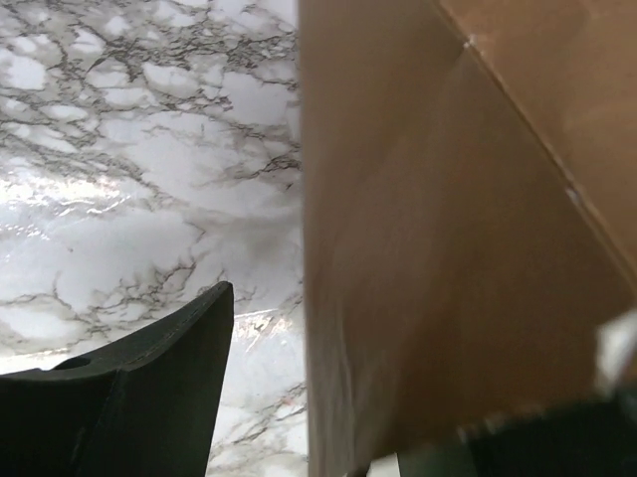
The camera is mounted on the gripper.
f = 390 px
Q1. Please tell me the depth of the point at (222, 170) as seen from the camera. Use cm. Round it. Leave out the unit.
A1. 32

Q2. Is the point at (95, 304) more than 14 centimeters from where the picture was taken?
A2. yep

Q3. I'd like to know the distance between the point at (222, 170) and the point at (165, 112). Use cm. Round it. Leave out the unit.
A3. 6

